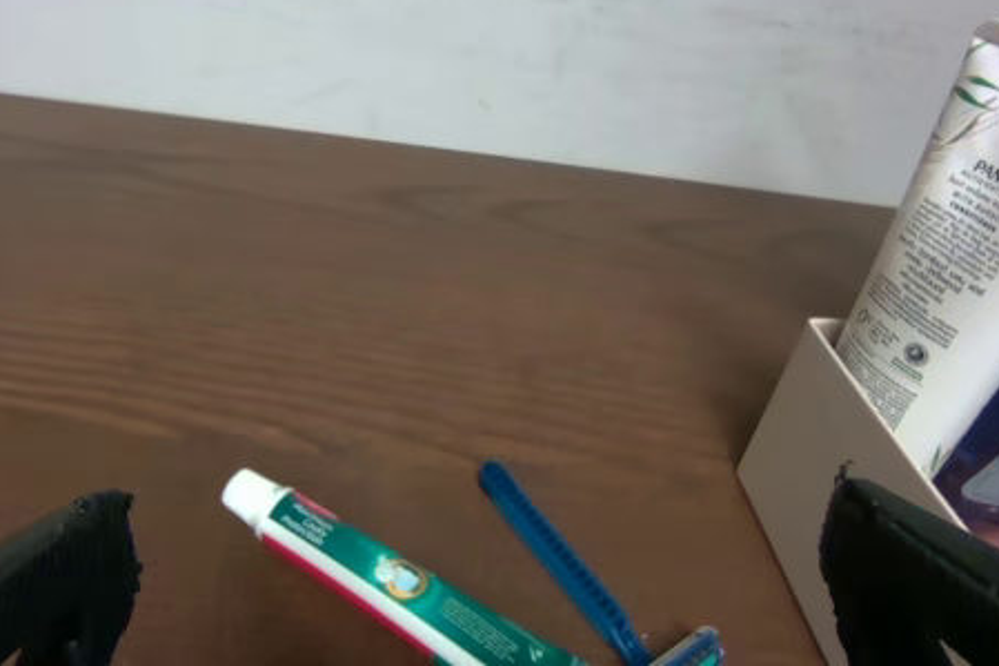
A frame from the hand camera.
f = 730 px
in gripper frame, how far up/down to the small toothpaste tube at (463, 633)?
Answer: 5.8 inches down.
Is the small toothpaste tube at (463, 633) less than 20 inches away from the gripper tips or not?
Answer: Yes.
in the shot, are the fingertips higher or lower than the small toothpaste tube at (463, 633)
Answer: Higher.
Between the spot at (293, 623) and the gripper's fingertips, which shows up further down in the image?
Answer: The spot at (293, 623).
